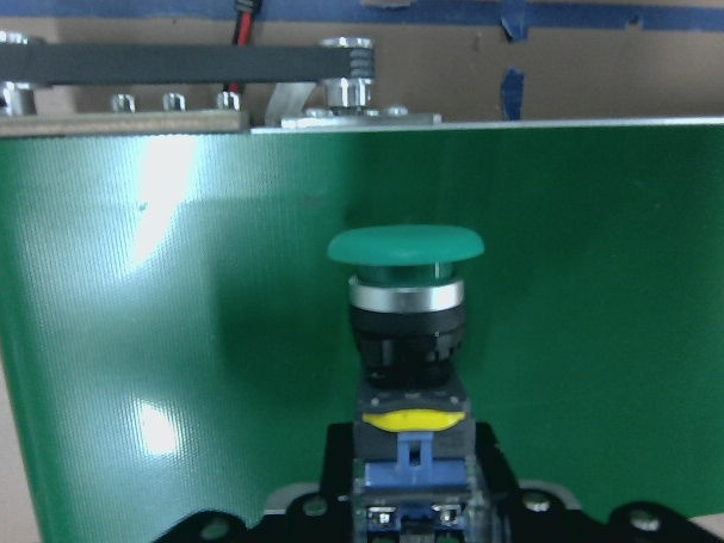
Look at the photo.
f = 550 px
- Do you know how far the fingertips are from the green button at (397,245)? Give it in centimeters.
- 6.6cm.
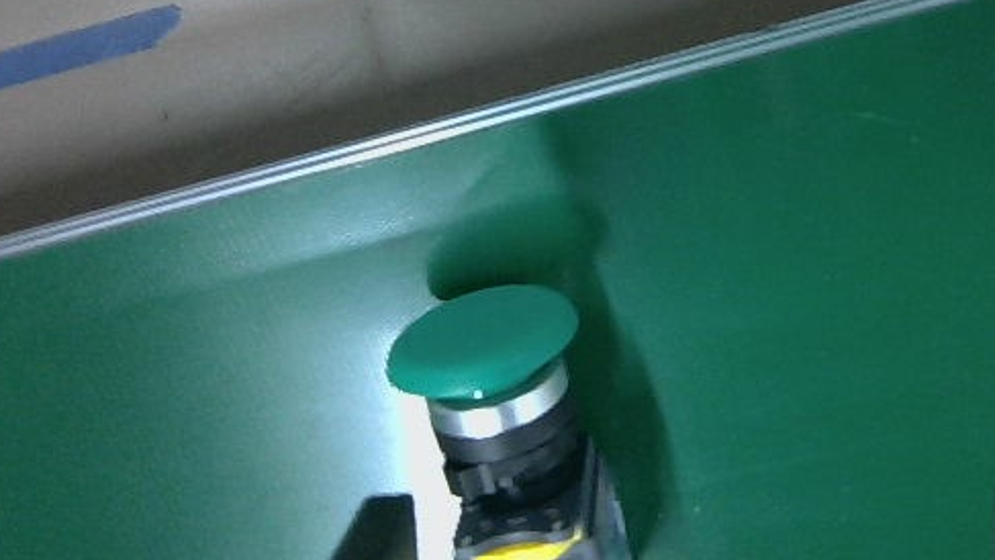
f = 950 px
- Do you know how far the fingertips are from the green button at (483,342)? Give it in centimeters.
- 5.3cm.
